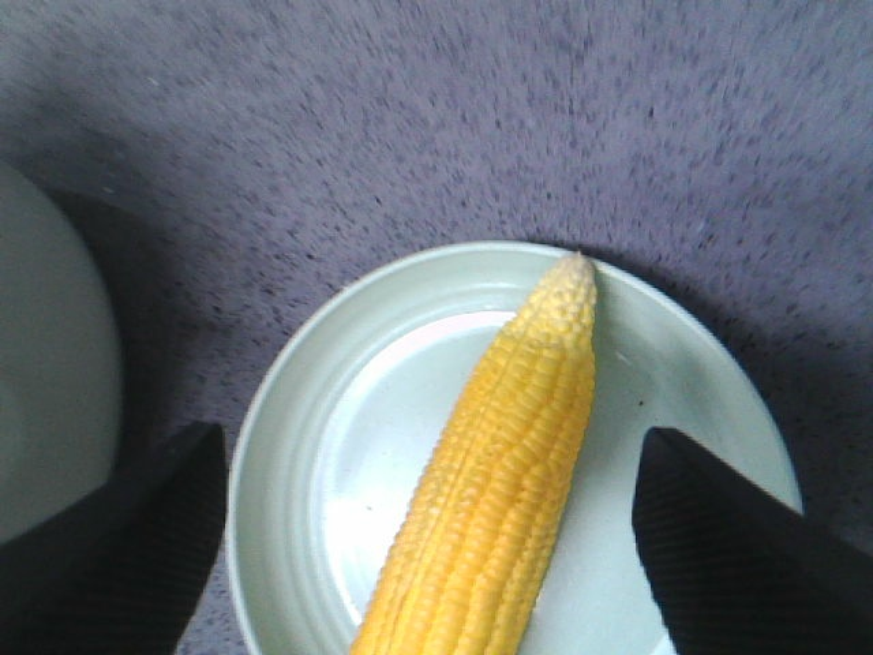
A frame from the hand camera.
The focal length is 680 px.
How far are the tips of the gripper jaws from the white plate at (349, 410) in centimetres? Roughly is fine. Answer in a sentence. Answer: Measured from the fingertips, the white plate at (349, 410) is 15 cm away.
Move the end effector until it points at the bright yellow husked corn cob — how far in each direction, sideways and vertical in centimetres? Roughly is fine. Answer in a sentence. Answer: To center the bright yellow husked corn cob on the tool axis, the gripper moves 1 cm right and 8 cm down.
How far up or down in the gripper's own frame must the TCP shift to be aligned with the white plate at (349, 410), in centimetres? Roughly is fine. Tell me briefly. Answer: Shift 6 cm down.
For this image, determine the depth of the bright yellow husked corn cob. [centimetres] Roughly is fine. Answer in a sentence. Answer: The bright yellow husked corn cob lies at roughly 21 cm from the camera.
